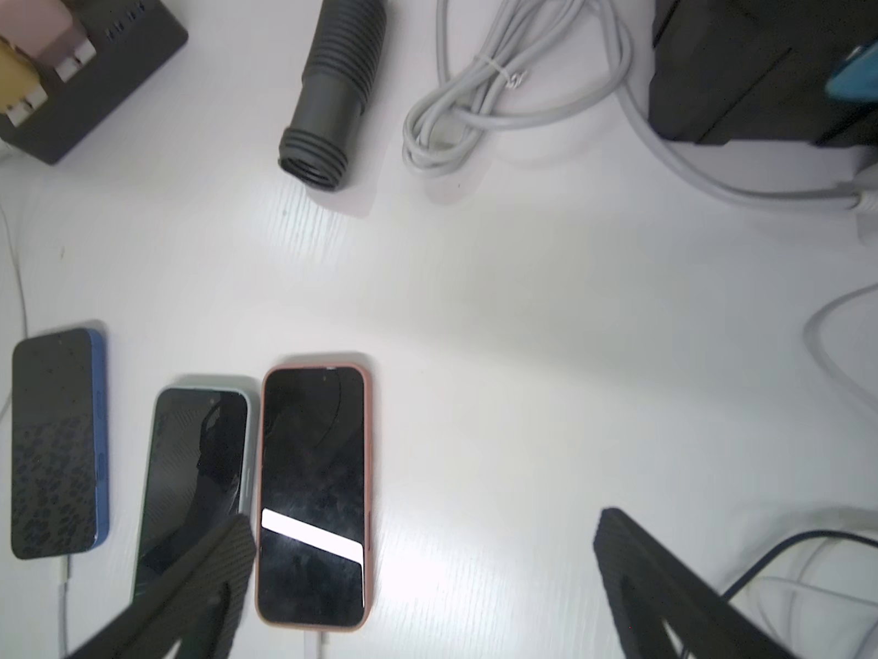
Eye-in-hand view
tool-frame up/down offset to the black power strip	up: 5.8 in
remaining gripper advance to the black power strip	11.2 in
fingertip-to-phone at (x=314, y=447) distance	6.4 in
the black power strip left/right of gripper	left
